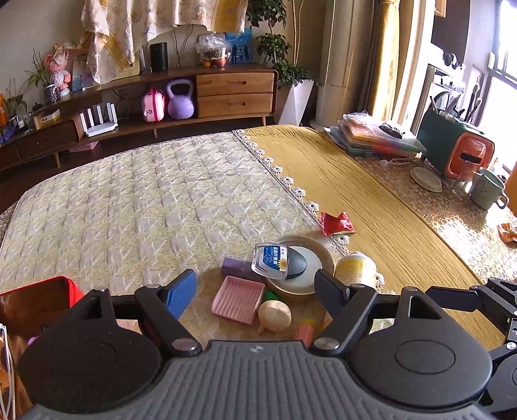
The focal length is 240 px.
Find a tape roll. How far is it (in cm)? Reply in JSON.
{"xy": [323, 258], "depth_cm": 25.0}
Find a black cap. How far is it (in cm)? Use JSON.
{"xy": [297, 262], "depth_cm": 23.2}
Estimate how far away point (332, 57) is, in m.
1.372
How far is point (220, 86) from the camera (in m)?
1.343
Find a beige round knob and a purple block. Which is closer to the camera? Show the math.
Beige round knob: pixel (274, 315), depth ≈ 19.9 cm
Purple block: pixel (237, 266), depth ≈ 24.5 cm
Comparison: 19.9 < 24.5
Closer: beige round knob
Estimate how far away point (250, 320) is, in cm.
21.0
